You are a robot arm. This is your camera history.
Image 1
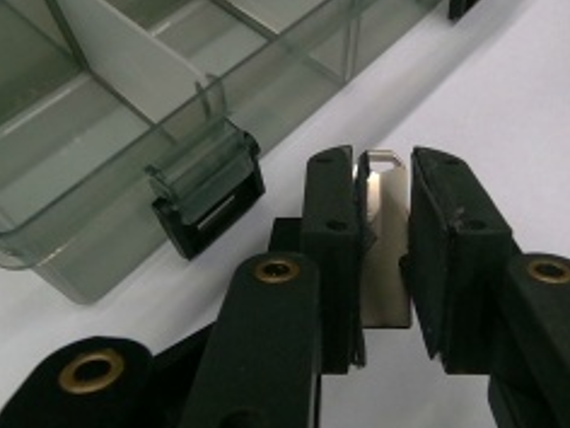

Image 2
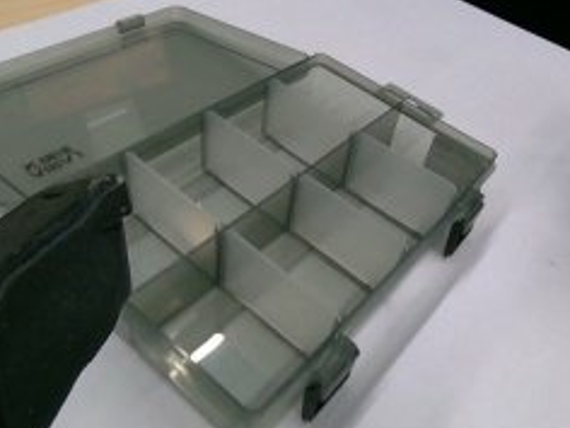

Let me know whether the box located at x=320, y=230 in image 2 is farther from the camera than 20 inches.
no
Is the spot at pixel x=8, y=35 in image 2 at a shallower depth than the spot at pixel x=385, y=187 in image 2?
no
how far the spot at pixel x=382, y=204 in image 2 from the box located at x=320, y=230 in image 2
About 2.0 inches, straight-line.
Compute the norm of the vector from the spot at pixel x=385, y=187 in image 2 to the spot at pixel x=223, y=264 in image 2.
Straight line: 4.0 inches.
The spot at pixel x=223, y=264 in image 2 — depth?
About 9.3 inches from the camera.
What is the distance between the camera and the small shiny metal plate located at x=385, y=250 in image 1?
The depth is 3.7 inches.
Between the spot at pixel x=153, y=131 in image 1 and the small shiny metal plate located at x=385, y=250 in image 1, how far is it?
Just about 2.0 inches.
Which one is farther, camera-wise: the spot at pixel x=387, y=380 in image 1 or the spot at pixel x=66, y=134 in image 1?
The spot at pixel x=66, y=134 in image 1, by depth.
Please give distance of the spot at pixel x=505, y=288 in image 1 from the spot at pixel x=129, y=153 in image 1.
roughly 2.8 inches
